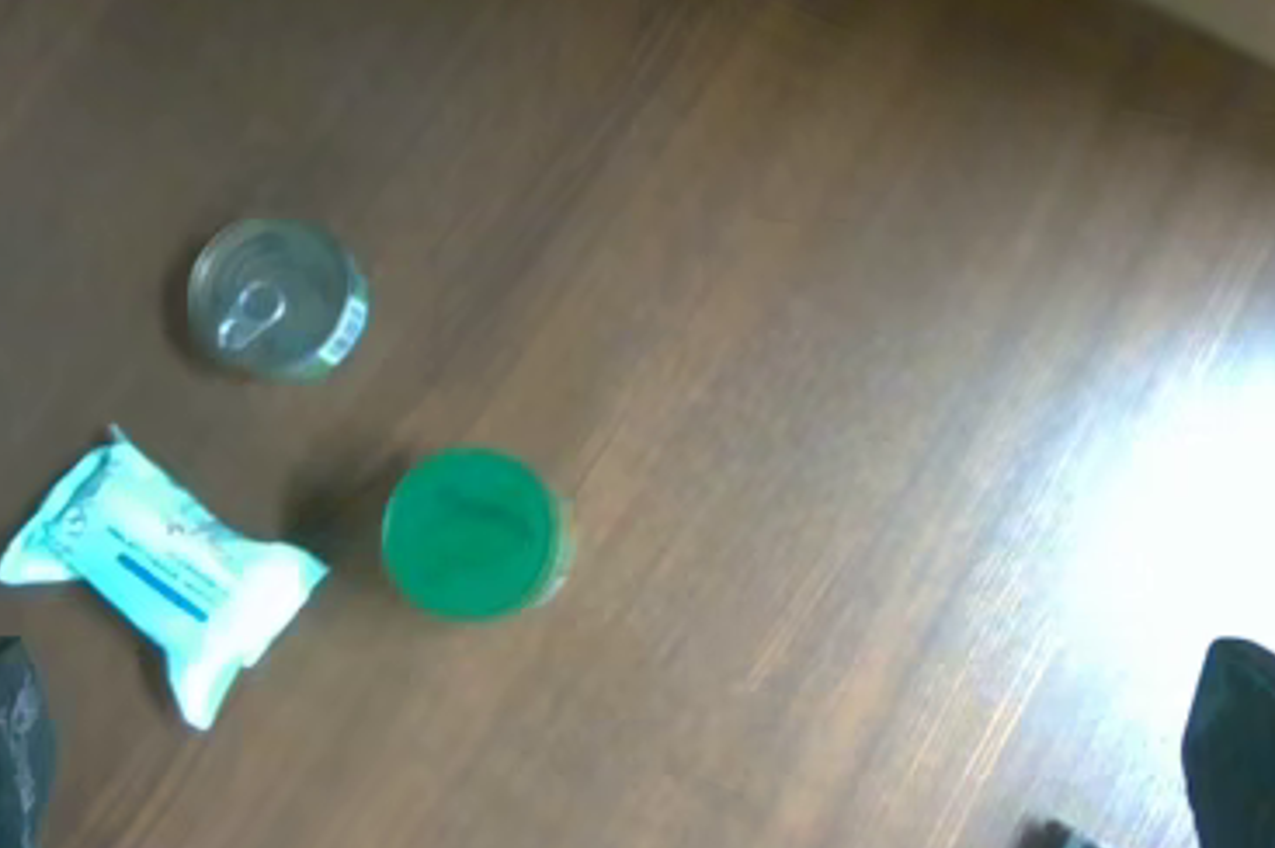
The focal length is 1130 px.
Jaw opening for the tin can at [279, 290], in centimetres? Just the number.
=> 8.1
